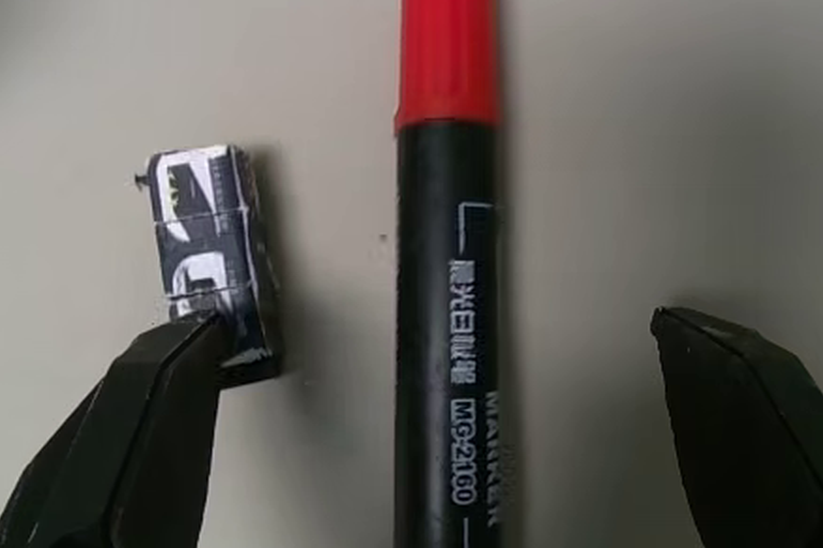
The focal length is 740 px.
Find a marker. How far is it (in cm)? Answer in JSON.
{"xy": [446, 121], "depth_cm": 12.3}
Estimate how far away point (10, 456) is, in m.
0.14
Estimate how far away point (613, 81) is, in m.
0.14
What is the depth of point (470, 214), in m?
0.12
